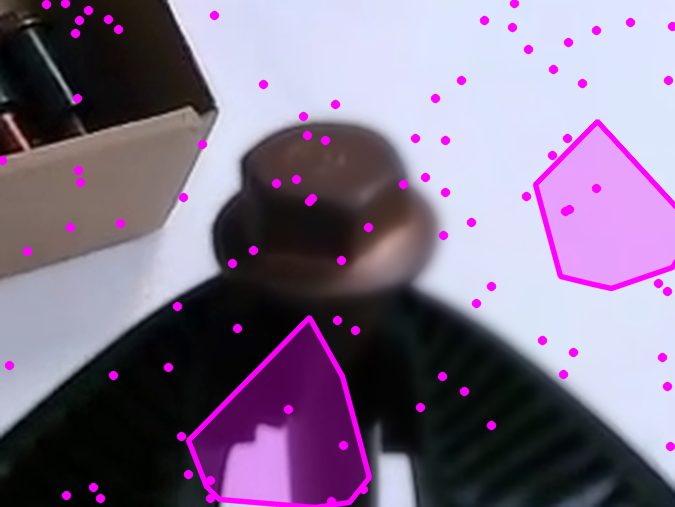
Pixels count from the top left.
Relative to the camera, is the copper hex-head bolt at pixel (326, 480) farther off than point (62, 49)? No
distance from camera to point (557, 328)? 0.409 m
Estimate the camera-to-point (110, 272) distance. 0.373 m
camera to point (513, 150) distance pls 0.445 m
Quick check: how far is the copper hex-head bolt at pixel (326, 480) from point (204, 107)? 0.223 m
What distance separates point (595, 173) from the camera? 0.451 m
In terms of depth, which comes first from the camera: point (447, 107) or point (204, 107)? Point (204, 107)
